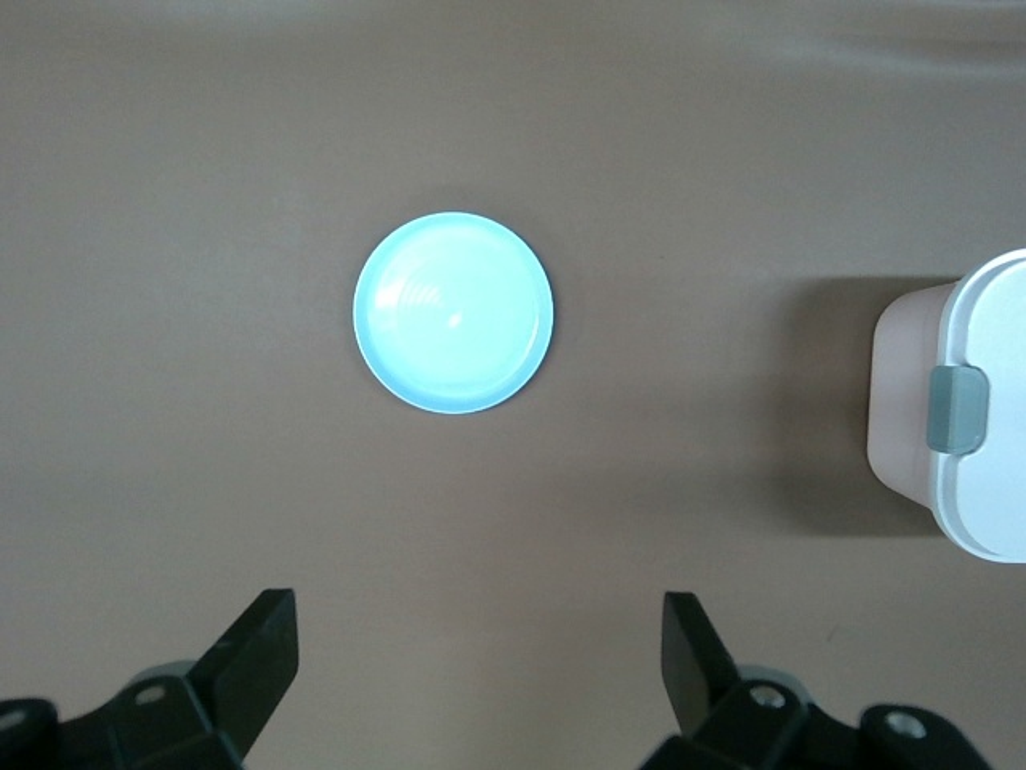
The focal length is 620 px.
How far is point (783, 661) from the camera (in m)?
0.632
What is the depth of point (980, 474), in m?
0.462
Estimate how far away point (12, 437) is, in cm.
59.3
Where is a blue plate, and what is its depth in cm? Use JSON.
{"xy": [454, 295], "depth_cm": 58.5}
